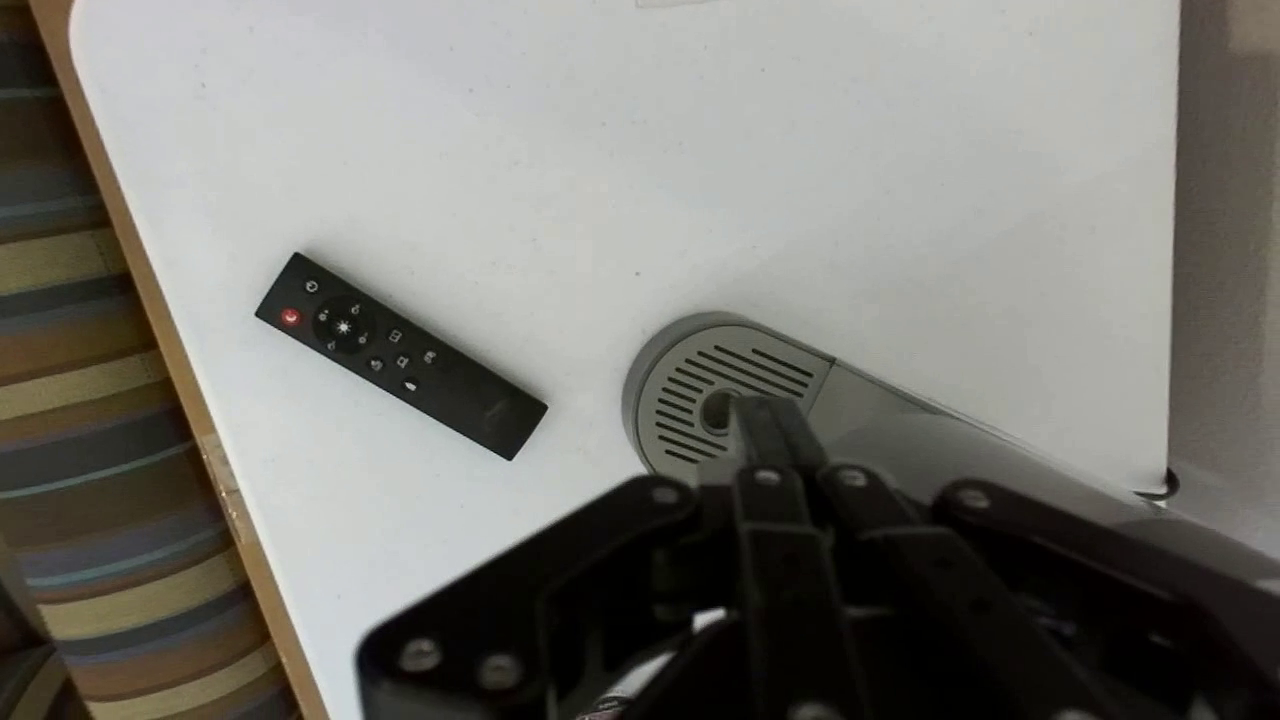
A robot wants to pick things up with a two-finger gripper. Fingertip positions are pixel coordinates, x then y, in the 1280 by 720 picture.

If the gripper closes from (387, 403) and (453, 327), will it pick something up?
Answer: Yes

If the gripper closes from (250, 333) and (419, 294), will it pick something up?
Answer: Yes

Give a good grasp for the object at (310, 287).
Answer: [[380, 404], [443, 315]]

